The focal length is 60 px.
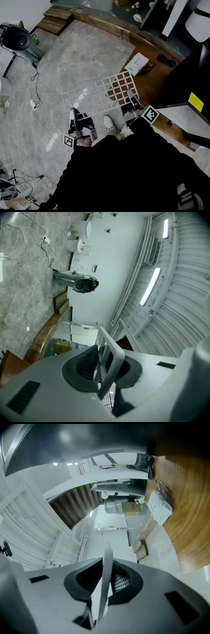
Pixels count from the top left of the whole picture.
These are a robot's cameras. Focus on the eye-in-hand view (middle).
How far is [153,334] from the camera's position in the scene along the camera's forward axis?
5.183 feet

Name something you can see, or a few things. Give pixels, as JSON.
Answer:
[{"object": "shelf", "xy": [110, 354]}]

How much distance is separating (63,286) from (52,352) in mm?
2238

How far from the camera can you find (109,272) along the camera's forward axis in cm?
222.0

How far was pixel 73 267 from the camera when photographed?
1.83 m

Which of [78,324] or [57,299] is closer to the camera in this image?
[57,299]

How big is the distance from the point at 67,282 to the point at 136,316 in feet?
8.40

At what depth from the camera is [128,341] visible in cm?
235.5

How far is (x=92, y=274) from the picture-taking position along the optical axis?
2.16 m

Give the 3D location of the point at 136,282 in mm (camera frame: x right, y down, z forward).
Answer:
(1464, -1558, 2505)

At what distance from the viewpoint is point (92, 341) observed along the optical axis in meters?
4.45

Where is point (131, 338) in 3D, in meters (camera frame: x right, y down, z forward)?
(0.949, 0.739, 2.056)

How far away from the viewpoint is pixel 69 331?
3.11 metres

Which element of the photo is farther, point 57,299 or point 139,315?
point 139,315

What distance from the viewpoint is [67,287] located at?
2174 millimetres

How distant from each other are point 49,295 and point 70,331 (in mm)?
2752

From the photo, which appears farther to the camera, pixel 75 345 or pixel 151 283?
pixel 75 345

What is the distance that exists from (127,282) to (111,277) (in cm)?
78.8
